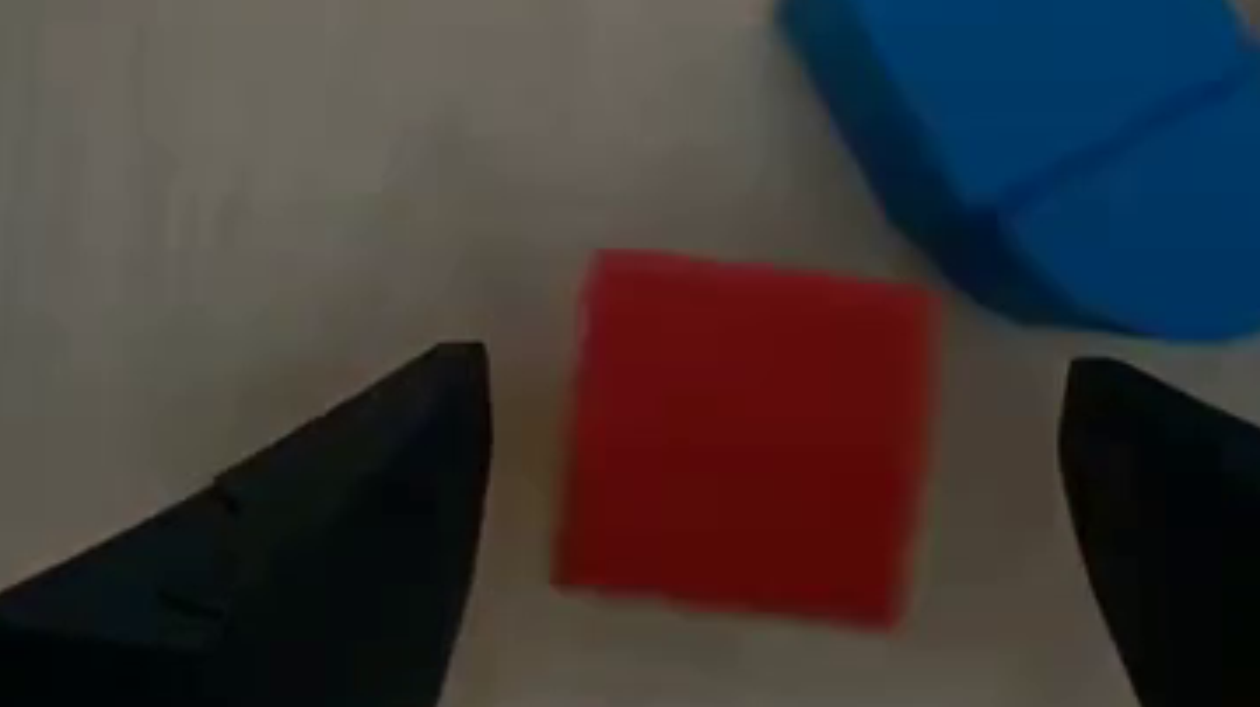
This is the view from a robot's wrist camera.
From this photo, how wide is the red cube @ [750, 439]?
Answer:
About 3.1 cm across.
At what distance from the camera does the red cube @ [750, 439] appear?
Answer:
Estimated at 9.7 cm.
